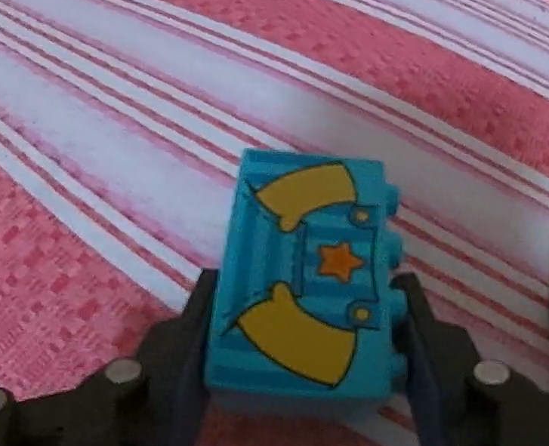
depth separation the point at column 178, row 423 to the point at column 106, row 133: 4 in
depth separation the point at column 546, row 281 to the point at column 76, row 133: 1 in
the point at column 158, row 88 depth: 7 in
